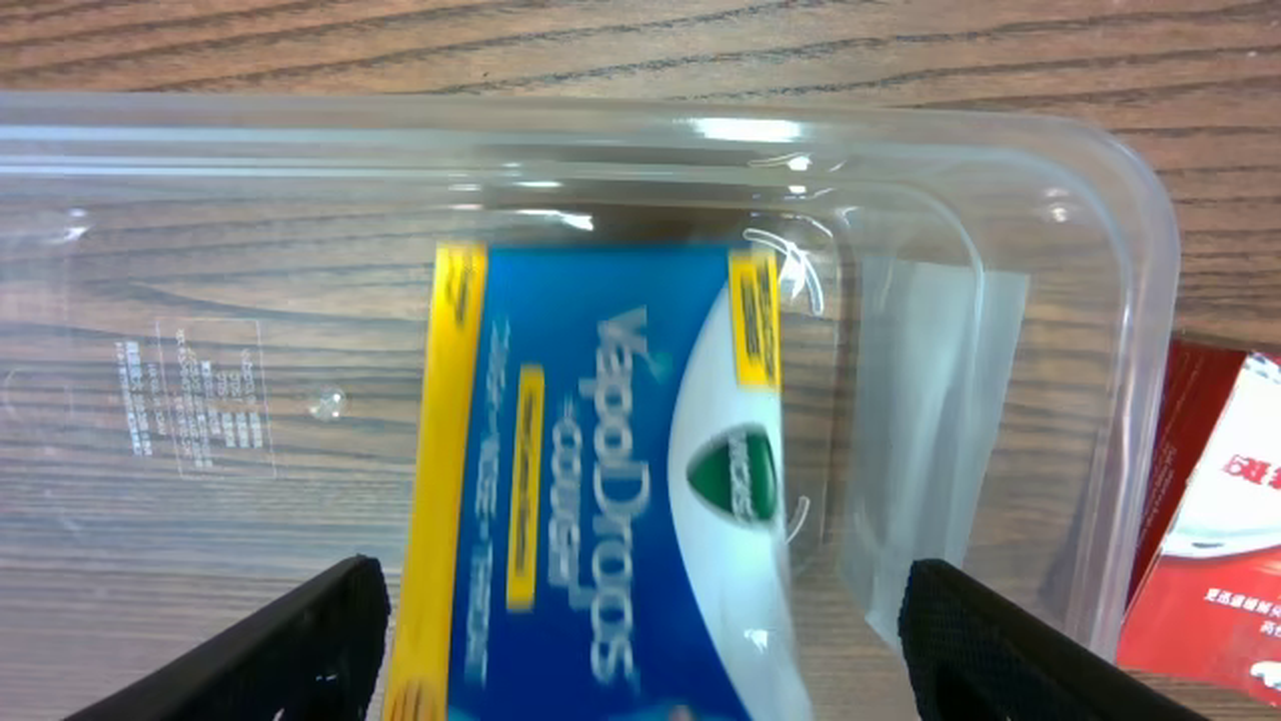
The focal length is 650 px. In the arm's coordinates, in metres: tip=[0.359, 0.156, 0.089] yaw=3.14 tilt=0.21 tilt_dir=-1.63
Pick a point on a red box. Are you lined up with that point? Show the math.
Red box: pixel (1203, 619)
Where the gripper would land: (632, 407)
Gap right in the picture ≈ 0.150 m
Gap up in the picture ≈ -0.048 m
Picture right, in the arm's axes = (cos(yaw), sin(yaw)) = (cos(3.14), sin(3.14)) = (-1.000, 0.002)
Picture up, in the arm's axes = (-sin(yaw), cos(yaw)) = (-0.002, -1.000)
Move = gap right × picture right + gap up × picture up = 0.150 × (-1.000, 0.002) + (-0.048) × (-0.002, -1.000) = (-0.150, 0.048) m
Goal = tip + move = (0.359, 0.156) + (-0.150, 0.048) = (0.209, 0.204) m
Length of the move = √((-0.150)² + 0.048²) = 0.157 m
Lined up (within 0.02 m)? 0.157 ≥ 0.02, so no
